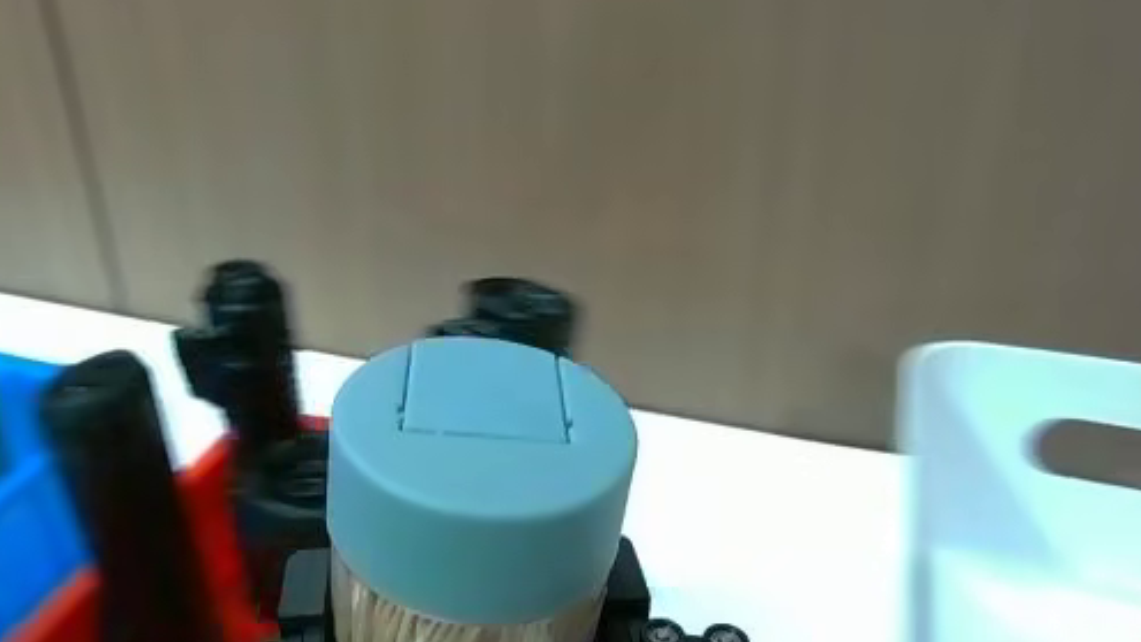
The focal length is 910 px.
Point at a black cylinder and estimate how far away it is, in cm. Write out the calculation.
Pixel: (100, 413)
Edges: (94, 561), (187, 536)
Apparent size = sqrt((187 - 94)**2 + (561 - 536)**2) = 96 px
Actual size ~ 3.3 cm
Depth = focal length * actual size / apparent size = 910 * 3.3 / 96 = 31.3 cm
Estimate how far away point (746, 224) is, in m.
0.491
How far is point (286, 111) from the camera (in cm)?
57.2
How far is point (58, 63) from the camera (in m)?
0.626
